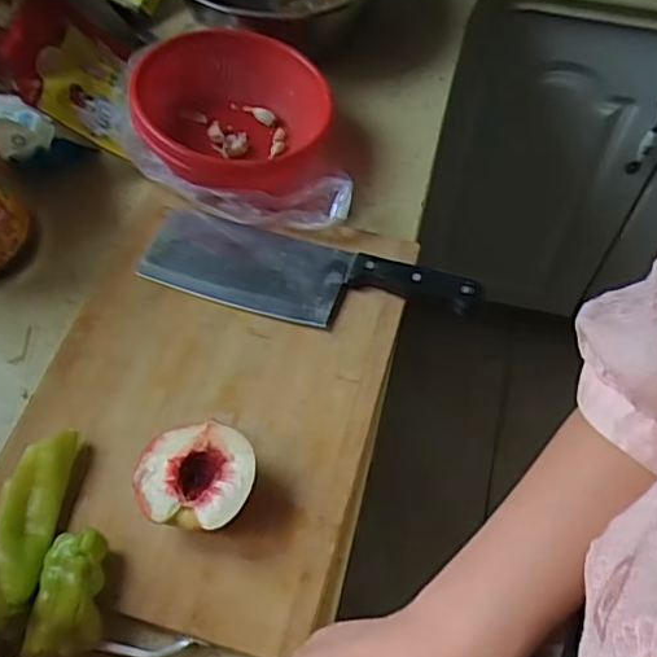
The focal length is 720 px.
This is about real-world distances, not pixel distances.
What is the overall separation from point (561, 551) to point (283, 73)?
0.474 metres

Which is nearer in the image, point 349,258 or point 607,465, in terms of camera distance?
point 607,465

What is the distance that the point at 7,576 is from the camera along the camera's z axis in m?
0.442

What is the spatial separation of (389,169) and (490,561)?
1.403 feet

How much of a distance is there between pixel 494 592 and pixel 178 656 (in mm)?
244

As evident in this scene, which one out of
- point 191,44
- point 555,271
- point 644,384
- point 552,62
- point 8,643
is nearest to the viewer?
point 644,384

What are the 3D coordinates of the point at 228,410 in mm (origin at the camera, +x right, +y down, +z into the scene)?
(-74, 61, 533)

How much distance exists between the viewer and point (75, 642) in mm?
445

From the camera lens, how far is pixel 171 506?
46.4cm

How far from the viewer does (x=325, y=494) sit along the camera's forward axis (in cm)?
51.3

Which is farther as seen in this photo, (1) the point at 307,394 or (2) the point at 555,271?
(2) the point at 555,271

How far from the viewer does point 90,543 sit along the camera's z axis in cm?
46.0

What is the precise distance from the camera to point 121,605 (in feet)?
1.532

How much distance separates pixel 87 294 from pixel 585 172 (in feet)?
2.938

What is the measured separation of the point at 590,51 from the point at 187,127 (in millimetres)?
494

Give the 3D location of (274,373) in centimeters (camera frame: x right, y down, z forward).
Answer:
(-4.2, 3.5, 55.3)

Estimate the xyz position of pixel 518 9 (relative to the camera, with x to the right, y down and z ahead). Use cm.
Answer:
(20.9, -35.1, 80.0)

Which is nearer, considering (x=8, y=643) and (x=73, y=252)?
(x=8, y=643)

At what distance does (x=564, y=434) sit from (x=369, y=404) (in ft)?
0.696

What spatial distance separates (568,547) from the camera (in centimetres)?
31.3

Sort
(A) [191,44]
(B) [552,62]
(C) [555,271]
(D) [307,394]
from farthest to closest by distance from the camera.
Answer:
(C) [555,271] > (B) [552,62] > (A) [191,44] > (D) [307,394]

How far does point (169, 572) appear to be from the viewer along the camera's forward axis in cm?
47.8

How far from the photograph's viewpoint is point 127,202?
0.633 meters
